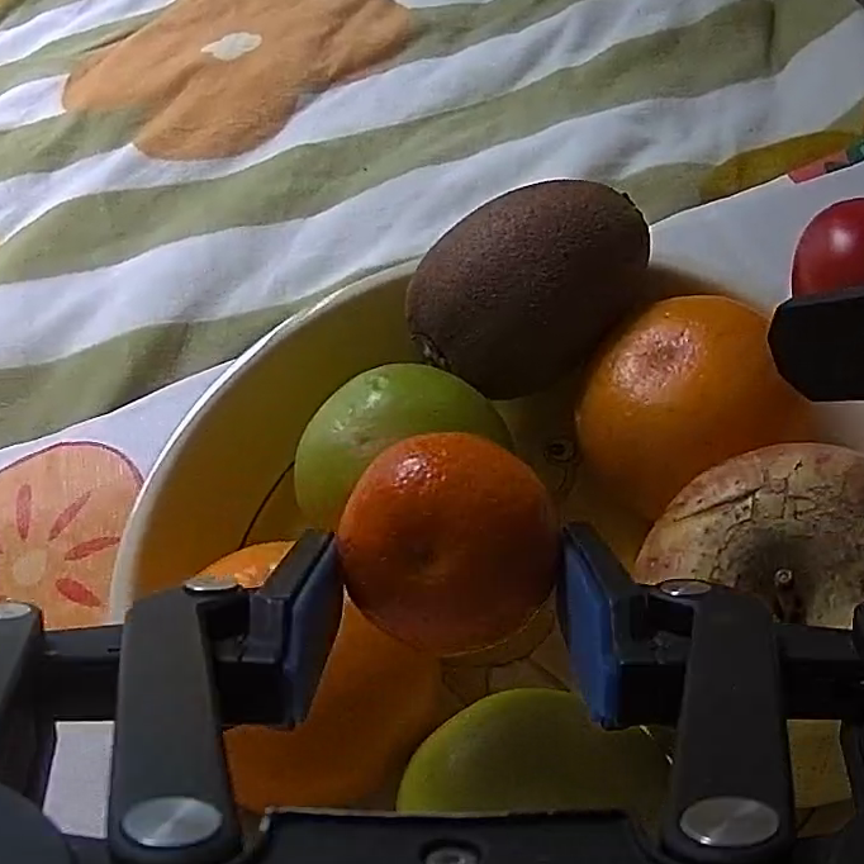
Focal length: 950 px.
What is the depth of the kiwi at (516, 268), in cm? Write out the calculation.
Physical size ~ 4.6 cm
Edges: (464, 218), (596, 344)
Size in the image = sqrt((596 - 464)**2 + (344 - 218)**2) = 182 px
Depth = focal length * physical size / size in the image = 950 * 4.6 / 182 = 24.0 cm
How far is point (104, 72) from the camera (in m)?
0.744
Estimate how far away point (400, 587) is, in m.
0.138
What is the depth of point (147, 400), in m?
0.295
